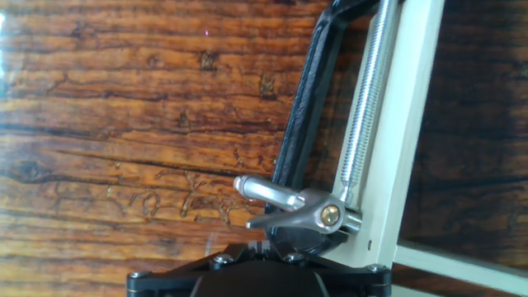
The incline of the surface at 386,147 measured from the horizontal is 90°.
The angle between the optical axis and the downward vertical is 6°.
